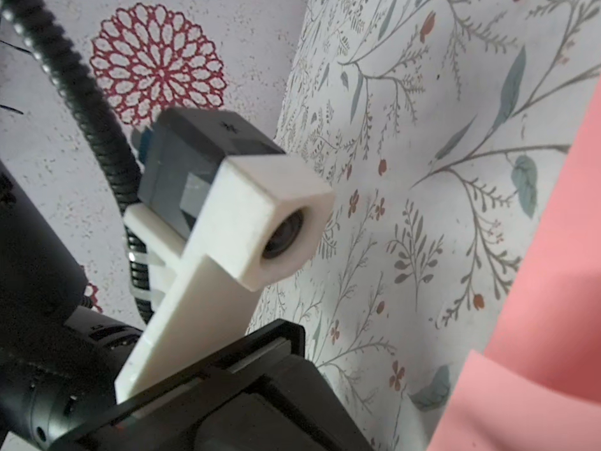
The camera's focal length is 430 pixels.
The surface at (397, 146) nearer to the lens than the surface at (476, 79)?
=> No
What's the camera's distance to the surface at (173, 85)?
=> 70.7 centimeters
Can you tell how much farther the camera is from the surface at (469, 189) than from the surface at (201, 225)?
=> 3.9 centimeters
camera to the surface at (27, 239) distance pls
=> 17.7 centimeters
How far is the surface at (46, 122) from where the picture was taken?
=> 67.8 centimeters
